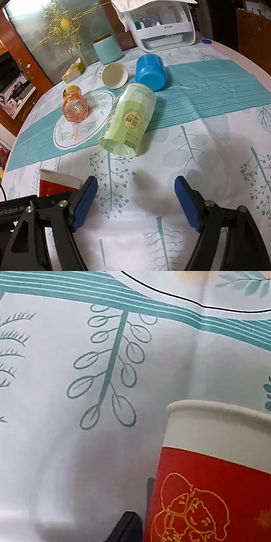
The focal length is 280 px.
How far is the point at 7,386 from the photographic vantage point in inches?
5.25

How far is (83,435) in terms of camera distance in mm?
131

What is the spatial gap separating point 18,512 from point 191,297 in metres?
0.151

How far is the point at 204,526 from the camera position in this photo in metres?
0.072

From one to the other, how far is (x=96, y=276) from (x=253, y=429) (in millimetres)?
135

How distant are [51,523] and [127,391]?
7.3 cm

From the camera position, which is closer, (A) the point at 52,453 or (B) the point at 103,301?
(A) the point at 52,453

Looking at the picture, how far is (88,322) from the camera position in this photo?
5.83 inches

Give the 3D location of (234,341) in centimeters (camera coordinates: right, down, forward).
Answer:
(5.7, -4.0, 15.6)

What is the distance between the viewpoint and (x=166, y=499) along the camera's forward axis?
84mm

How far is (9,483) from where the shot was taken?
4.76 inches

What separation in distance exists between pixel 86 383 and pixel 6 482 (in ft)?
0.204

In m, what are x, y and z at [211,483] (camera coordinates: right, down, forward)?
(0.021, 0.022, 0.074)

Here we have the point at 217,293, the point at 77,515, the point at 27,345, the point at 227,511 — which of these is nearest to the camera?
the point at 227,511

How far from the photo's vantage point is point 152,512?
0.091 m

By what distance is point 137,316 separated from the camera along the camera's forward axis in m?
0.152

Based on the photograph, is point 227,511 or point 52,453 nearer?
point 227,511

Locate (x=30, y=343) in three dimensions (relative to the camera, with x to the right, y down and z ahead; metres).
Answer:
(-0.058, -0.035, 0.141)

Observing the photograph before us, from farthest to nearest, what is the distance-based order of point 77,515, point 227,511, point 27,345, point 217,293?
1. point 217,293
2. point 27,345
3. point 77,515
4. point 227,511

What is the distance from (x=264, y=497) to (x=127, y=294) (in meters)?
0.134

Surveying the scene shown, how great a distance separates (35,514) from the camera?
11.8cm
